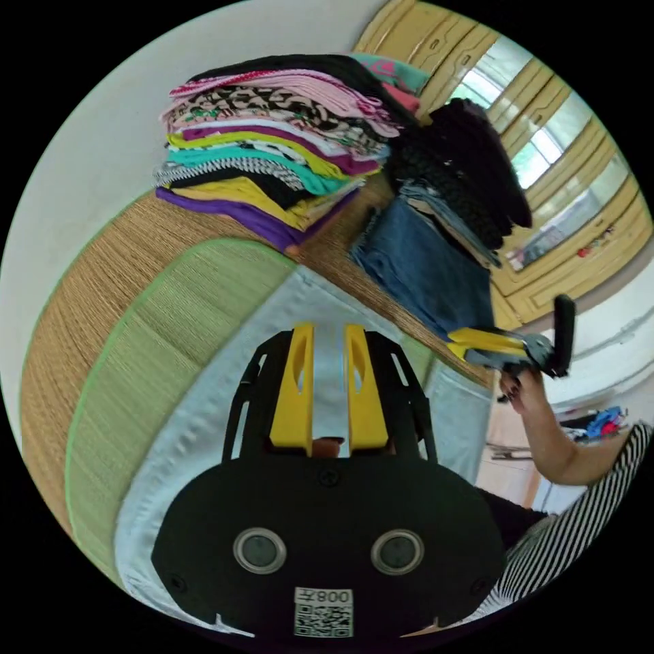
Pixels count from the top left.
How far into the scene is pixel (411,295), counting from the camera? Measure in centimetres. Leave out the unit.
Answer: 26.6
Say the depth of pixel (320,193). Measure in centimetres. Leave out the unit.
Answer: 18.9
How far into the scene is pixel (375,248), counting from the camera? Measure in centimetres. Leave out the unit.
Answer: 24.8
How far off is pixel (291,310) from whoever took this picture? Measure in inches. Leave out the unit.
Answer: 9.5
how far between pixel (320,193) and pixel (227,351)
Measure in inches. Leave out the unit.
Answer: 8.3
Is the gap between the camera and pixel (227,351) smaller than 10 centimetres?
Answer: nope
